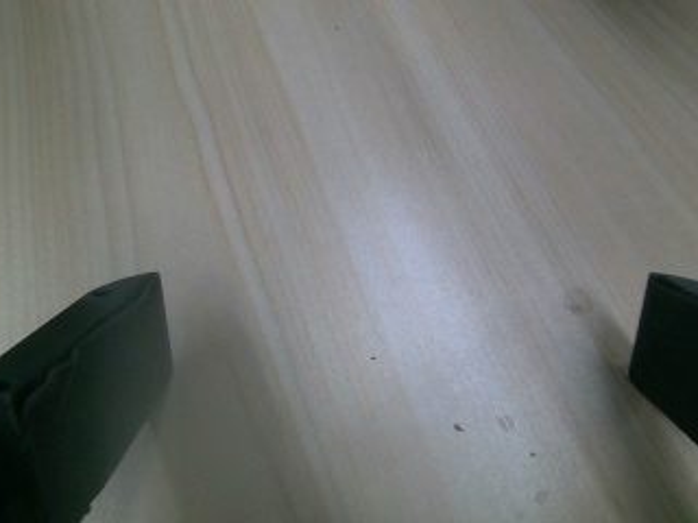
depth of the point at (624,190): 11.5 cm
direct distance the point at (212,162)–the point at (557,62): 10.2 cm
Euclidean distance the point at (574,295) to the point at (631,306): 1.2 cm
